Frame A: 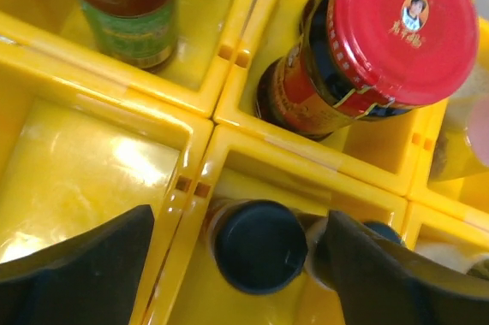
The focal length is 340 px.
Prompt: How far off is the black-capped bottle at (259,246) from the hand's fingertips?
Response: 1.8 cm

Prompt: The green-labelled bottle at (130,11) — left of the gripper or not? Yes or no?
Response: yes

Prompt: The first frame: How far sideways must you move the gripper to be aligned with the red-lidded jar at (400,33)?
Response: 6.2 cm right

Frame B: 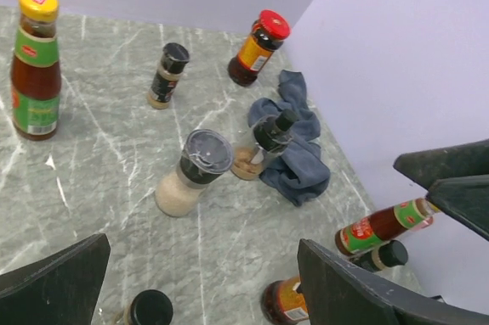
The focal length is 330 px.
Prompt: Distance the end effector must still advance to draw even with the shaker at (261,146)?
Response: 31.0 cm

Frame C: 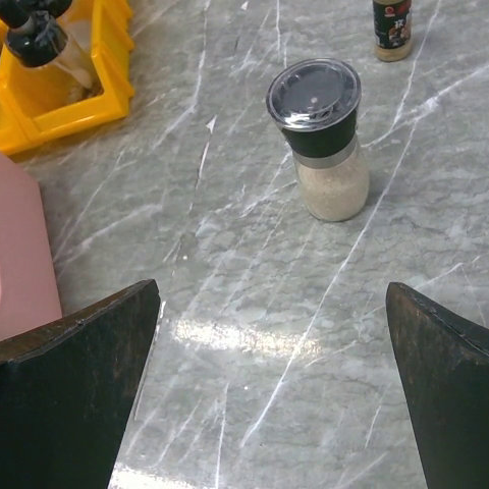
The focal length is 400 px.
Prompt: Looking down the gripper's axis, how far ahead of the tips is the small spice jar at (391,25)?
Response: 33.1 cm

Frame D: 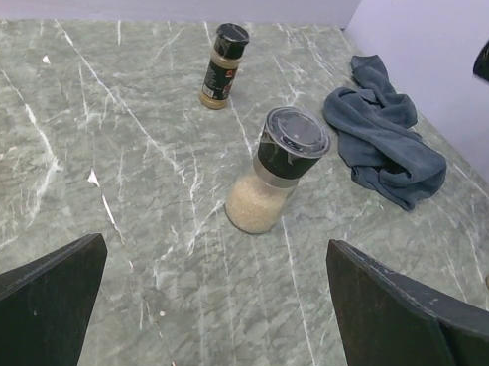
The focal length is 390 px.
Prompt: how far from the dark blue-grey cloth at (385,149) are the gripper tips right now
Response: 42.6 cm

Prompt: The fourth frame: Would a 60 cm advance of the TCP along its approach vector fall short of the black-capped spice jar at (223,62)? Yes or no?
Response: no

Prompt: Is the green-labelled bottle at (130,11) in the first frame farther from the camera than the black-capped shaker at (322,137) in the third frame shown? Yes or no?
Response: no

